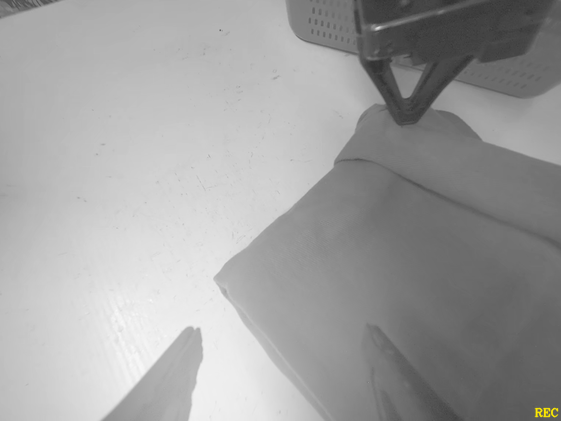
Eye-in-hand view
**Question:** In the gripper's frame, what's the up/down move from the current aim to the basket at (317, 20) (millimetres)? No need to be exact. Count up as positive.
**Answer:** +125

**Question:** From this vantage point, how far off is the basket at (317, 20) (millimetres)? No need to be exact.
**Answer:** 278

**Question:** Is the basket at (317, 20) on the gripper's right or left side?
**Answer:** right

